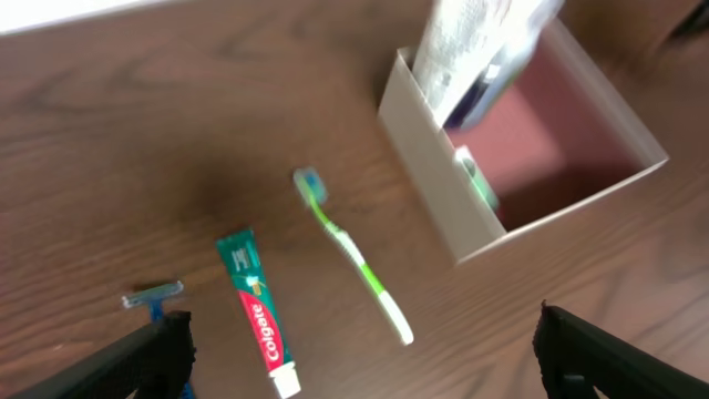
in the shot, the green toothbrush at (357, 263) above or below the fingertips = above
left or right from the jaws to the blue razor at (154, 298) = left
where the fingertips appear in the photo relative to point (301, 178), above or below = below
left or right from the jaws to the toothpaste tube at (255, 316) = left
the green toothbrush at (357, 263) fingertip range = 9.7 inches
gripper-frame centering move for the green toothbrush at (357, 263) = 0.1 inches to the right / 5.2 inches down
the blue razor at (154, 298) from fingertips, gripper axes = 6.8 inches to the left / 5.4 inches down / 6.5 inches forward
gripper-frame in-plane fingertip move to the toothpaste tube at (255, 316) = 3.3 inches to the left / 5.7 inches down
